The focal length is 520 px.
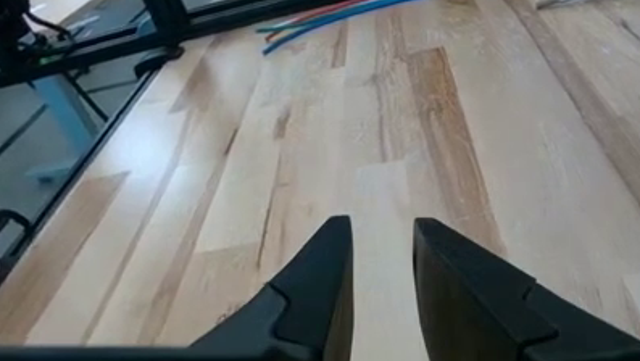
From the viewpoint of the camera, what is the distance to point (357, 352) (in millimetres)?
234

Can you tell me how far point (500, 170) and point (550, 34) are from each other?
180 mm

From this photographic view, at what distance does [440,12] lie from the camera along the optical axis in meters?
0.52

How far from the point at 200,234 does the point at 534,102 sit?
0.24 metres

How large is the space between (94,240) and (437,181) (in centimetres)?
23.4

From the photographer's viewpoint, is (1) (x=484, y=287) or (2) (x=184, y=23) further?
(2) (x=184, y=23)

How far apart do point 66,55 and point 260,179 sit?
1.589ft

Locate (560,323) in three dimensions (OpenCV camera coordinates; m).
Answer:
(0.029, 0.017, 0.063)

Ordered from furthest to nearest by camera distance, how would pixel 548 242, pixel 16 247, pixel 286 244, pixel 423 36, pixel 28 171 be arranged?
pixel 28 171 → pixel 423 36 → pixel 16 247 → pixel 286 244 → pixel 548 242

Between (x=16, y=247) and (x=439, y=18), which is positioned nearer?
(x=16, y=247)

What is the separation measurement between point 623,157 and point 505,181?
2.54 inches

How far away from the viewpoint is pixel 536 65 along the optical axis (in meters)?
0.38

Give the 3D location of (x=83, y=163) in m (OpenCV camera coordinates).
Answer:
(-0.208, -0.015, 0.465)

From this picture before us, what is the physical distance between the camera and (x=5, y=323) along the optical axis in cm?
31.9

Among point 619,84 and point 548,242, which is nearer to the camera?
point 548,242

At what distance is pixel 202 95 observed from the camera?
20.17 inches

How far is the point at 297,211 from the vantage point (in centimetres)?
32.5

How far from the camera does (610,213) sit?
252 mm

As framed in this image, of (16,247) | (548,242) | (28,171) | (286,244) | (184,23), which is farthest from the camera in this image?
(28,171)

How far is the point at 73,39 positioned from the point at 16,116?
2.68 meters

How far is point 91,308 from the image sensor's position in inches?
12.11

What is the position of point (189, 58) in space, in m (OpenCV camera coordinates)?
(-0.153, -0.143, 0.612)

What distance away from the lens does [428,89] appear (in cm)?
39.9
